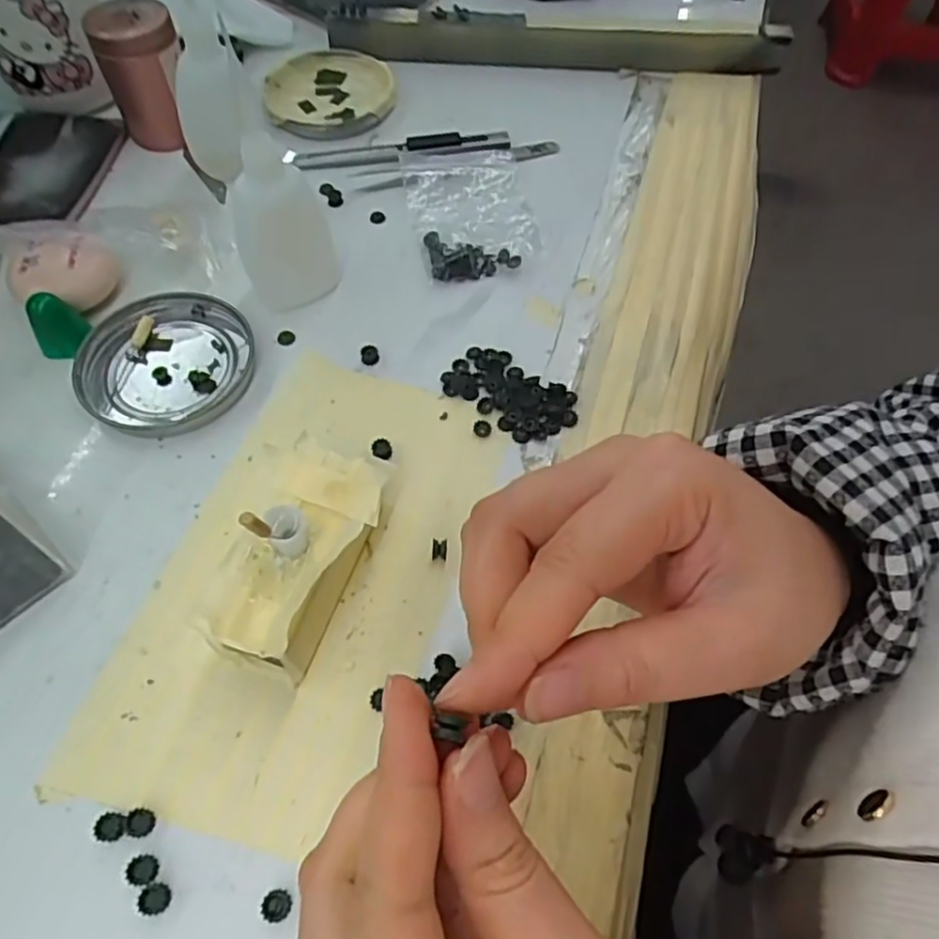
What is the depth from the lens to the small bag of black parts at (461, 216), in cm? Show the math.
Opposite edges: (458, 155), (483, 278)
Actual size across the view ≈ 6.9 cm
Size in the image = sqrt((483 - 458)^2 + (278 - 155)^2) = 126 px
Focal length ≈ 670 px
Depth = focal length * actual size / size in the image = 670 * 6.9 / 126 = 36.7 cm
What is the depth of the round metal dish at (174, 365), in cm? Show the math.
Opposite edges: (72, 367), (255, 367)
Actual size across the view ≈ 8.6 cm
Size in the image = 255 - 72 = 183 px
Depth = focal length * actual size / size in the image = 670 * 8.6 / 183 = 31.5 cm
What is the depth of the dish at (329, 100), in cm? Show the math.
Opposite edges: (262, 94), (396, 94)
Actual size across the view ≈ 8.4 cm
Size in the image = 396 - 262 = 134 px
Depth = focal length * actual size / size in the image = 670 * 8.4 / 134 = 42.0 cm
